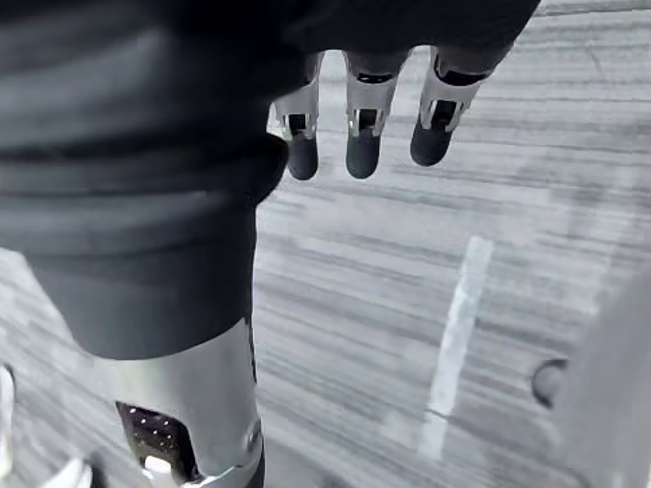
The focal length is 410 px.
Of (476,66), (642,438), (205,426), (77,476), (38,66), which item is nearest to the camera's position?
(38,66)

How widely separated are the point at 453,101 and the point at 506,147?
47.4 cm

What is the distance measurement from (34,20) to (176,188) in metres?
0.021

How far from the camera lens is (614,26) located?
20.93 inches

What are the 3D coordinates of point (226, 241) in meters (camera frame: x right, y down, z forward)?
(-0.014, 0.000, 0.057)

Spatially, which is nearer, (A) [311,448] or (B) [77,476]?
(A) [311,448]

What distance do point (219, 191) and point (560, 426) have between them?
0.556m

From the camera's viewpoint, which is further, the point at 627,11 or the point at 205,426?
the point at 627,11

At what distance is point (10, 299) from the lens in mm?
1098

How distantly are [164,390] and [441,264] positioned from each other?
546 mm

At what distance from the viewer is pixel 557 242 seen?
1.693 ft

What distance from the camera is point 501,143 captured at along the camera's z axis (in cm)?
57.1

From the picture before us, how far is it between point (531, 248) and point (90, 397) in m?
0.912

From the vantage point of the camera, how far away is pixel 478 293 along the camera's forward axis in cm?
54.5

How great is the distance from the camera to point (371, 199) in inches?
25.40

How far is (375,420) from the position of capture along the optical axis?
0.570m

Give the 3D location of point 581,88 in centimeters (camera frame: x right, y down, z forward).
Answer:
(32.8, -19.9, 53.7)

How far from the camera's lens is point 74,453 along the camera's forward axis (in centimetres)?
85.7

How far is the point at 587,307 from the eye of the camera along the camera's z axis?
48.8 centimetres

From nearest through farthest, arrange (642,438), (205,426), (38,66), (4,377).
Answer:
(38,66)
(205,426)
(642,438)
(4,377)

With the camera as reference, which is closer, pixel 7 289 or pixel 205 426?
pixel 205 426

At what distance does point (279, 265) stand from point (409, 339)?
10.17 inches

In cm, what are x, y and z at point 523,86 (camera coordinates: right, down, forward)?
(26.9, -21.3, 57.1)
